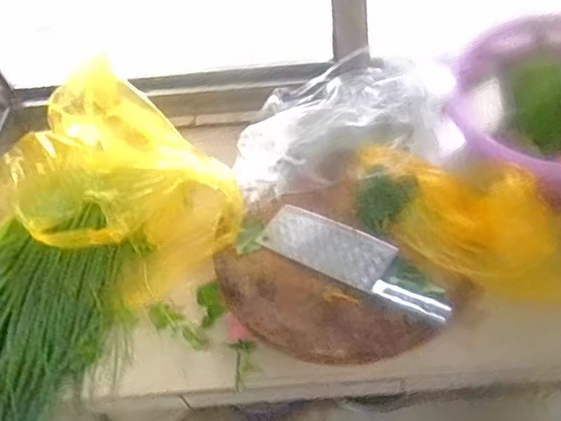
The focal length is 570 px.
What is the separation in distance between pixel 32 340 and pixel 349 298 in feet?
1.414

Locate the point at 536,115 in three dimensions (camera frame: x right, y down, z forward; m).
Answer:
(0.388, -0.144, 0.836)

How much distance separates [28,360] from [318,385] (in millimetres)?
387

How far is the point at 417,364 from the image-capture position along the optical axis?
0.735 meters

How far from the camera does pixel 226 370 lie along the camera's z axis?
2.522 feet

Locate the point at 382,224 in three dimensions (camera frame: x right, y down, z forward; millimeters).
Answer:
(152, 22, 831)

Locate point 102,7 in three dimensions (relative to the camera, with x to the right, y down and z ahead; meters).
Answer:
(-0.307, -0.354, 1.101)

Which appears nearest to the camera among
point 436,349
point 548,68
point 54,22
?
point 436,349

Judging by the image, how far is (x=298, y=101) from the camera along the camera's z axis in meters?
1.045

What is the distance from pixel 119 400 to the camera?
0.780 m

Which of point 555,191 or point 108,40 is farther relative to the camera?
point 108,40

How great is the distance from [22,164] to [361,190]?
0.526 m

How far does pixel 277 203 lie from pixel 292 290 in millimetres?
152

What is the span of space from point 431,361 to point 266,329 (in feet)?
0.734

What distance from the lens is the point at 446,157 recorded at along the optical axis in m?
0.900

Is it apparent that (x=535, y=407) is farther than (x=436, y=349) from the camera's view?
Yes

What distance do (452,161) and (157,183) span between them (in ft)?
1.475

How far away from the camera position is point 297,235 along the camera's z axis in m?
0.846

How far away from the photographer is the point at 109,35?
1.125 m

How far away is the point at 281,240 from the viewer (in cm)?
84.4

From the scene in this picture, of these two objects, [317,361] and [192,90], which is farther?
[192,90]

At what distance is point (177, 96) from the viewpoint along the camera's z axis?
112.0 cm

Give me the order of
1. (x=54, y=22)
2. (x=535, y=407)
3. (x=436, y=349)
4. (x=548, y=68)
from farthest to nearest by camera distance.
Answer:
(x=54, y=22), (x=535, y=407), (x=548, y=68), (x=436, y=349)
